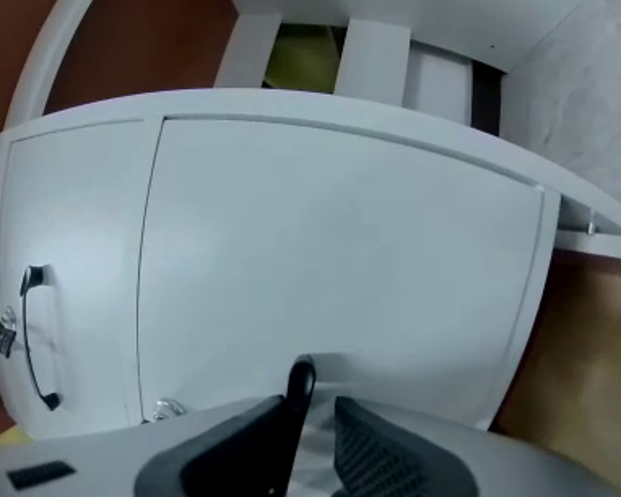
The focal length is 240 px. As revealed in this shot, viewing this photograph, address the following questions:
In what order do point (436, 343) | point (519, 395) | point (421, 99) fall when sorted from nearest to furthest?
1. point (436, 343)
2. point (519, 395)
3. point (421, 99)

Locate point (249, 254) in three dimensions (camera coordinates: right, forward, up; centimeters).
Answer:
(-2.5, 9.8, -0.2)

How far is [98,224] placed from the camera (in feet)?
0.352

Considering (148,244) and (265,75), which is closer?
(148,244)

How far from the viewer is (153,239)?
0.103 meters

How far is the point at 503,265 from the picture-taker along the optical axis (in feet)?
0.284

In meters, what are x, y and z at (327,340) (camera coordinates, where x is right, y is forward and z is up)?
(0.007, 0.095, -0.037)

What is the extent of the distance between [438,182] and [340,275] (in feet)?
0.173

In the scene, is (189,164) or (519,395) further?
(519,395)

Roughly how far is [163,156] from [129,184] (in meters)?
0.024

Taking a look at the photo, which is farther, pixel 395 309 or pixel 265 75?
pixel 265 75

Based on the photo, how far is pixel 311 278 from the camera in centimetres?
9.5

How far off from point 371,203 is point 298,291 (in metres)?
0.044

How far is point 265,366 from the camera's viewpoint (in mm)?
98

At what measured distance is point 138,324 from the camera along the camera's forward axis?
0.105 m

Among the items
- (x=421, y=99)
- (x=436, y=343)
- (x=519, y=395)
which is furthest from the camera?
(x=421, y=99)

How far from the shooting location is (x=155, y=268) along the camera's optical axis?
103mm

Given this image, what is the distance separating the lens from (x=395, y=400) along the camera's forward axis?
0.301 ft

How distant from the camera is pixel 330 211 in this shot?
94 mm

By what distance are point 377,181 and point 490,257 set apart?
5.5 cm

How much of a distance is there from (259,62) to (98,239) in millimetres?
609

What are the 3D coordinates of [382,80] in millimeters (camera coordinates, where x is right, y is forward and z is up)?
(157, 488, 376)

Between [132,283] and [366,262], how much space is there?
0.364 feet
